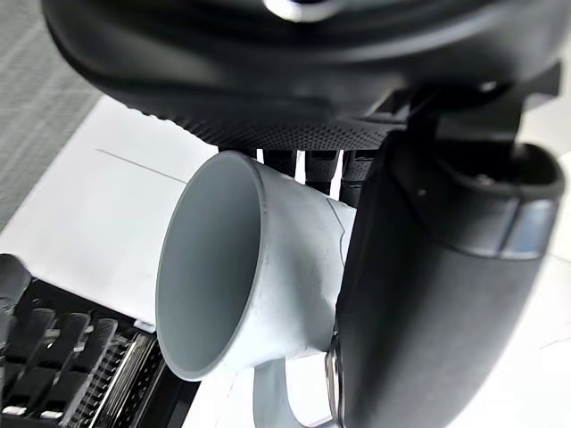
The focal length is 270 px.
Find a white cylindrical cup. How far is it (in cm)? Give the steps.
Location: (277, 312)
Endpoints: (231, 373), (270, 169)
Span in the image = √((270 - 231)² + (373 - 169)²) = 208 px
Real span ≈ 6.5 cm
Distance = focal length × real span / span in the image = 270 × 6.5 / 208 = 8.4 cm
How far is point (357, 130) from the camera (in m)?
0.071
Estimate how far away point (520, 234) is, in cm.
3.8
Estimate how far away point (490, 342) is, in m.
0.045
